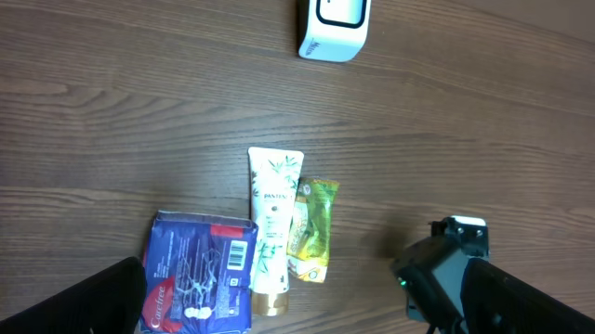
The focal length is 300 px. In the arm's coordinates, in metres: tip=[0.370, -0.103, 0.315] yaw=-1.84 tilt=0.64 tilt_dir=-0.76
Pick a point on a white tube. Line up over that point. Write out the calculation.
White tube: pixel (275, 163)
Where the gripper would land: (219, 218)
Error right in the image ≈ 0.074 m
Error up in the image ≈ 0.071 m
Image right, in the arm's axes = (cos(yaw), sin(yaw)) = (cos(-1.84), sin(-1.84)) = (-0.266, -0.964)
Image up, in the arm's axes = (-sin(yaw), cos(yaw)) = (0.964, -0.266)
Move = error right × image right + error up × image up = 0.074 × (-0.266, -0.964) + 0.071 × (0.964, -0.266) = (0.049, -0.090) m
Target = tip + move = (0.370, -0.103) + (0.049, -0.090) = (0.419, -0.193) m
Distance to move = √(0.049² + (-0.090)²) = 0.102 m
Lined up before moving (within 0.02 m)? 0.102 ≥ 0.02, so no
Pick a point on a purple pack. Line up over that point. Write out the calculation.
Purple pack: pixel (199, 253)
Where the gripper would land: (219, 218)
Error right in the image ≈ -0.022 m
Error up in the image ≈ -0.038 m
Image right, in the arm's axes = (cos(yaw), sin(yaw)) = (cos(-1.84), sin(-1.84)) = (-0.266, -0.964)
Image up, in the arm's axes = (-sin(yaw), cos(yaw)) = (0.964, -0.266)
Move = error right × image right + error up × image up = -0.022 × (-0.266, -0.964) + (-0.038) × (0.964, -0.266) = (-0.031, 0.031) m
Target = tip + move = (0.370, -0.103) + (-0.031, 0.031) = (0.339, -0.072) m
Distance to move = √((-0.031)² + 0.031²) = 0.044 m
Lined up before moving (within 0.02 m)? 0.044 ≥ 0.02, so no
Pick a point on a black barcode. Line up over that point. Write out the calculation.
Black barcode: pixel (238, 247)
Where the gripper would land: (219, 218)
Error right in the image ≈ 0.021 m
Error up in the image ≈ -0.032 m
Image right, in the arm's axes = (cos(yaw), sin(yaw)) = (cos(-1.84), sin(-1.84)) = (-0.266, -0.964)
Image up, in the arm's axes = (-sin(yaw), cos(yaw)) = (0.964, -0.266)
Move = error right × image right + error up × image up = 0.021 × (-0.266, -0.964) + (-0.032) × (0.964, -0.266) = (-0.036, -0.012) m
Target = tip + move = (0.370, -0.103) + (-0.036, -0.012) = (0.334, -0.115) m
Distance to move = √((-0.036)² + (-0.012)²) = 0.038 m
Lined up before moving (within 0.02 m)? 0.038 ≥ 0.02, so no
